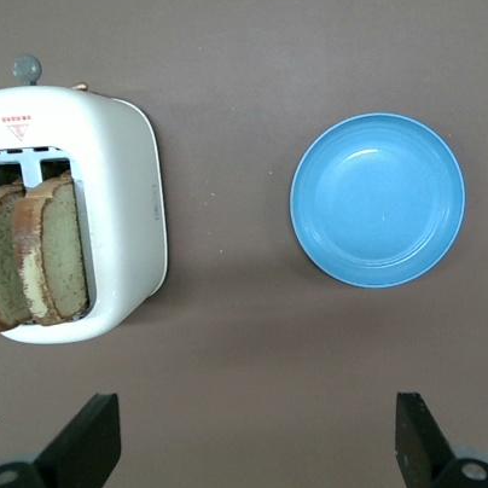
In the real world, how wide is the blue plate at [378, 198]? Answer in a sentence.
It measures about 200 mm.
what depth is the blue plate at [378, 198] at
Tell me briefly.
Looks like 547 mm.
